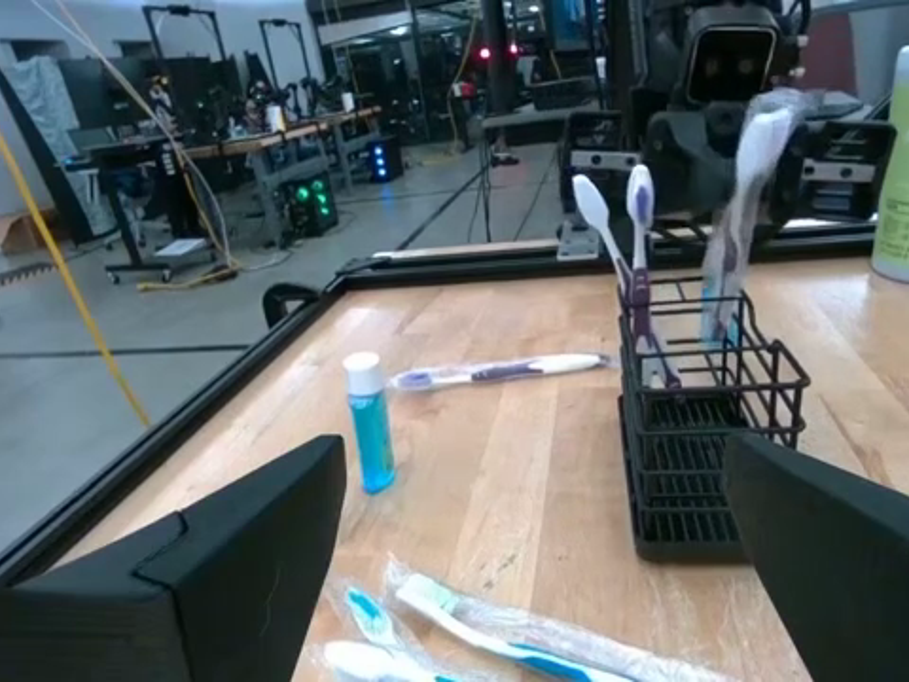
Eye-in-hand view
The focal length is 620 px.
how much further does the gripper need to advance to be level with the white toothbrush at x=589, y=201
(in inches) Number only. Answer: 11.4
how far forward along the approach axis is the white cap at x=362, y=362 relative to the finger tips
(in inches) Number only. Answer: 10.2
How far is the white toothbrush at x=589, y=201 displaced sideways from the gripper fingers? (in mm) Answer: right 60
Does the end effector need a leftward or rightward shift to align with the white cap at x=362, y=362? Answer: left
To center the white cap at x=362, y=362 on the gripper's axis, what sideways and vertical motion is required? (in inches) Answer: left 3.2, down 3.3
